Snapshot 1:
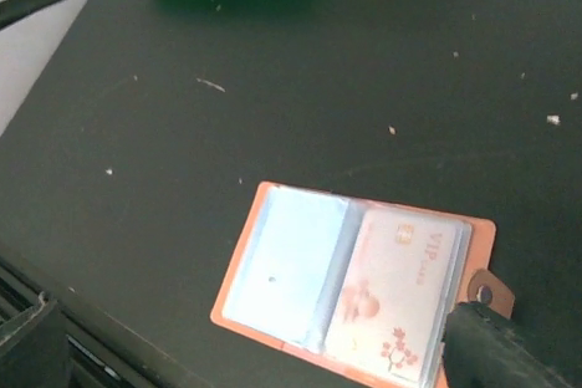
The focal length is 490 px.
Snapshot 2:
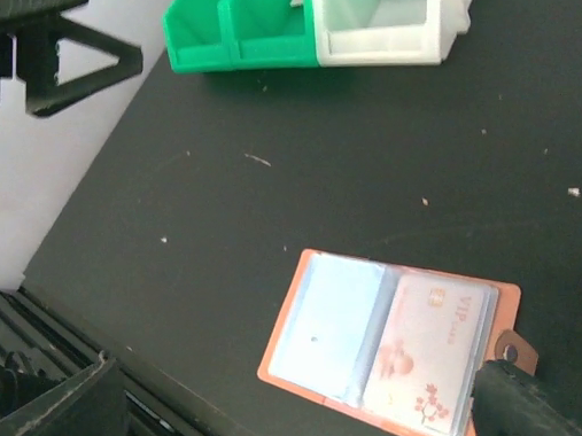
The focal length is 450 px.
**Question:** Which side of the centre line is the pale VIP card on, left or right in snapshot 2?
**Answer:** right

